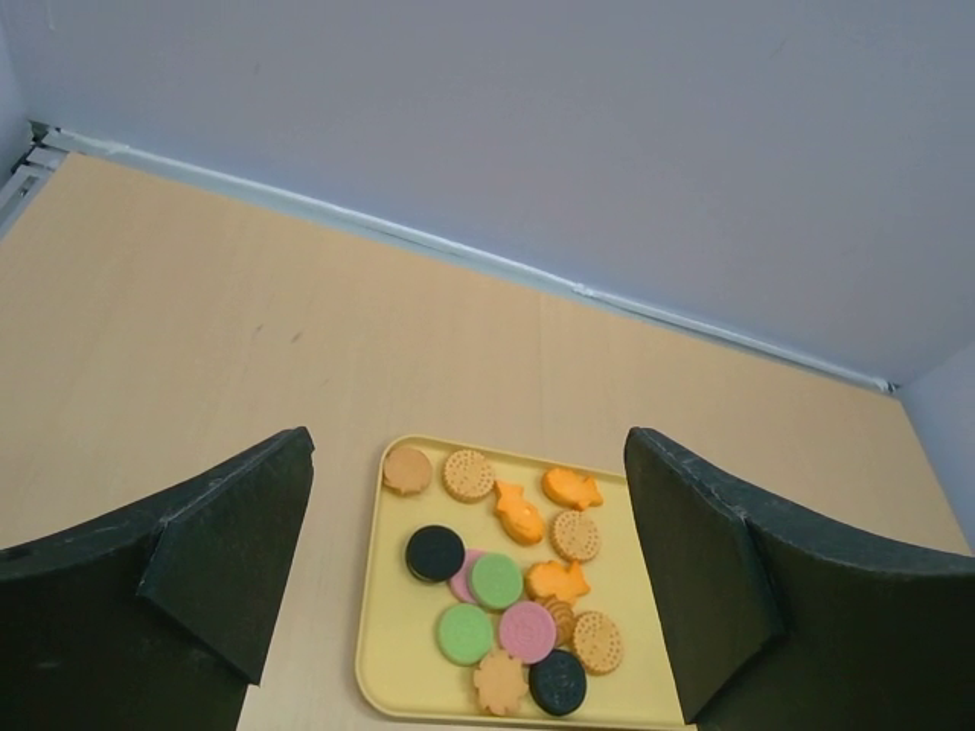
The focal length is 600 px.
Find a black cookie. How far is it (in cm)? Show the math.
Position in the image: (434, 549)
Endpoints: (405, 554), (463, 554)
Apparent size = 463 − 405 = 58 px
Physical size ≈ 4.6 cm
Depth = focal length × physical size / apparent size = 600 × 4.6 / 58 = 47.6 cm
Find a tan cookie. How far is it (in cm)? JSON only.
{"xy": [597, 640], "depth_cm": 48.4}
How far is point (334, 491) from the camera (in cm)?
48.6
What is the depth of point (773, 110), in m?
0.57
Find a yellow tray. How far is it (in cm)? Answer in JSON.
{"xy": [404, 676], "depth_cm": 42.6}
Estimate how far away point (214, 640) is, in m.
0.10
